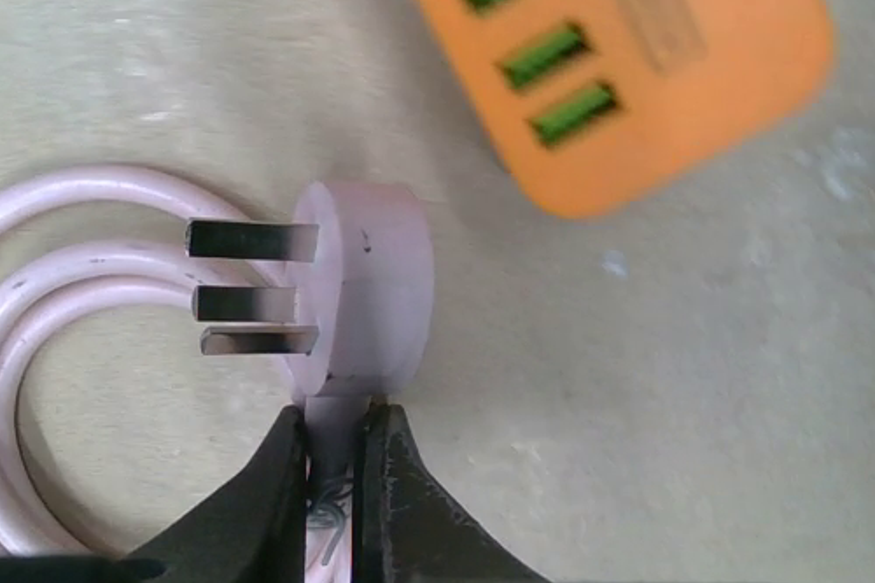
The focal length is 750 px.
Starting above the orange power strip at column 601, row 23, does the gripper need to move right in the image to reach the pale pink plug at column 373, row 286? no
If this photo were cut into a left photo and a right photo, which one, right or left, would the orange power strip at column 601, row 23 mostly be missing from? left
